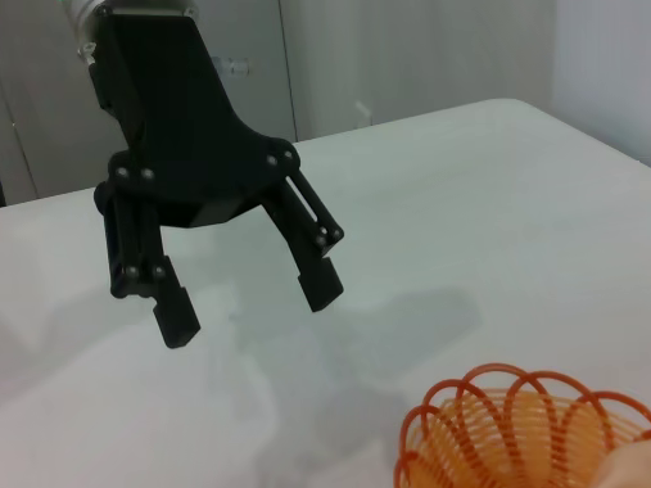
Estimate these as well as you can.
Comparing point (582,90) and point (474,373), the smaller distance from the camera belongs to point (474,373).
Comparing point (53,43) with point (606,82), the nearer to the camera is point (606,82).
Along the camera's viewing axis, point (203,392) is 48.5 centimeters out.
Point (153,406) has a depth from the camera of 47.7 centimeters.
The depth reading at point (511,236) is 62.3 centimeters.
